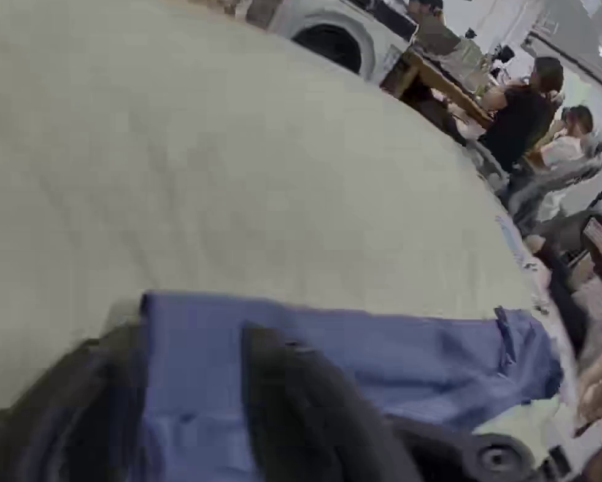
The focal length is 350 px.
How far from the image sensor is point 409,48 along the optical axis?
4.514 feet

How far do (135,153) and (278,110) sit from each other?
0.277m

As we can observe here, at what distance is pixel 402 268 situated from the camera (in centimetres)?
42.4

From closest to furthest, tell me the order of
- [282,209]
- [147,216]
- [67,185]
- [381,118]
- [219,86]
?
[67,185]
[147,216]
[282,209]
[219,86]
[381,118]

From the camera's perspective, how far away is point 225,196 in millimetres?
303

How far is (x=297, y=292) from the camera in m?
0.291

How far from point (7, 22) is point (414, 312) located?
0.574 metres

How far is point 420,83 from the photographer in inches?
74.24

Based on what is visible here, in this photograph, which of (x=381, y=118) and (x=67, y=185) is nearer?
(x=67, y=185)

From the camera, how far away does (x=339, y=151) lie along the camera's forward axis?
0.517 m

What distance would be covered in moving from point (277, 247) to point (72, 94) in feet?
0.777

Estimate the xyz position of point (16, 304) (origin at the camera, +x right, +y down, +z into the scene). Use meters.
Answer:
(-0.148, 0.043, 0.145)

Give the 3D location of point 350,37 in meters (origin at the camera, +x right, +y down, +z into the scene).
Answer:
(0.253, -0.806, 1.289)

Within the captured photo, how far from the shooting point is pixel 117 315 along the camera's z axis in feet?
0.604

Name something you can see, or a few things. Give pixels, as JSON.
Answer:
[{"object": "shirt", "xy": [364, 357]}]

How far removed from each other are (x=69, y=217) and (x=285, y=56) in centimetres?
69.6

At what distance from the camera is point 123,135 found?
26.3 centimetres

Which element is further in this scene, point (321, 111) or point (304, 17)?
point (304, 17)
